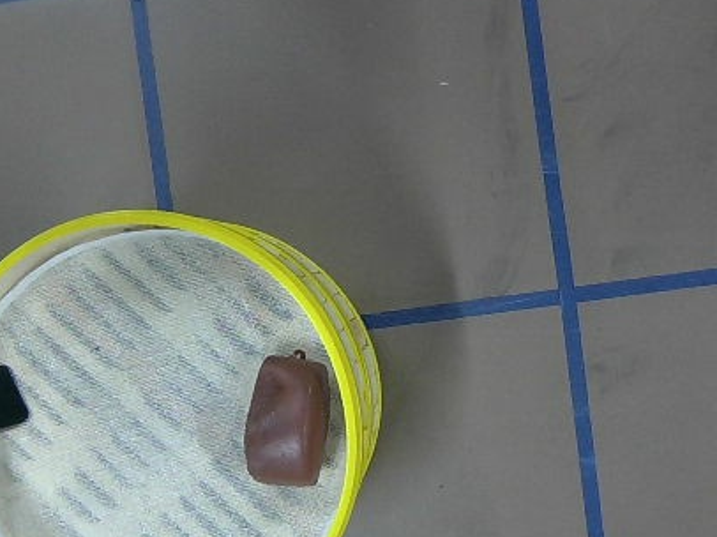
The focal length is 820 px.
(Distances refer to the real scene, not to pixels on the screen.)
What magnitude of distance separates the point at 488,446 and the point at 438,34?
257mm

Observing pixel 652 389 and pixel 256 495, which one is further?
pixel 652 389

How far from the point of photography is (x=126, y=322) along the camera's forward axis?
439 millimetres

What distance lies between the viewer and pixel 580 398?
499 mm

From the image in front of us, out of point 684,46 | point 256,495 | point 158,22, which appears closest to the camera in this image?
point 256,495

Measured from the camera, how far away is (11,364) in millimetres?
443

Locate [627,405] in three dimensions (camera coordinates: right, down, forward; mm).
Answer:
(166, 85, 496)

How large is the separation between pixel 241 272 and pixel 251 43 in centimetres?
16.8

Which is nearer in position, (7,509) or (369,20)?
(7,509)

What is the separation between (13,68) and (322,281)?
255mm

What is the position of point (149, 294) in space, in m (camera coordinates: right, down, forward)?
(-0.111, 0.014, 0.437)

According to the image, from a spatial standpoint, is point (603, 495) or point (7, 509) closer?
point (7, 509)

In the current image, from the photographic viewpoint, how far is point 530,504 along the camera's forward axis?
1.650 ft

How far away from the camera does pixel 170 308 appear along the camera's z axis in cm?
43.7

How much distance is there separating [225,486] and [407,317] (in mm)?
153

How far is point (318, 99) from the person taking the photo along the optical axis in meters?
0.514

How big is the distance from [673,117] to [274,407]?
0.973ft

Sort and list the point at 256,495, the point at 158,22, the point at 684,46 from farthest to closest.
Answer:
the point at 158,22
the point at 684,46
the point at 256,495

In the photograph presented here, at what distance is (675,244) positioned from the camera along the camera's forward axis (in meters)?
0.493

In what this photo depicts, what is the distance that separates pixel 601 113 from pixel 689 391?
179 mm

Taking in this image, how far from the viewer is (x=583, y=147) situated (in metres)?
0.498

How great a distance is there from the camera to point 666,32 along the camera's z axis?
49.3 cm

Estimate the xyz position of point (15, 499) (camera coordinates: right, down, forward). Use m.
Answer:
(-0.184, 0.124, 0.441)
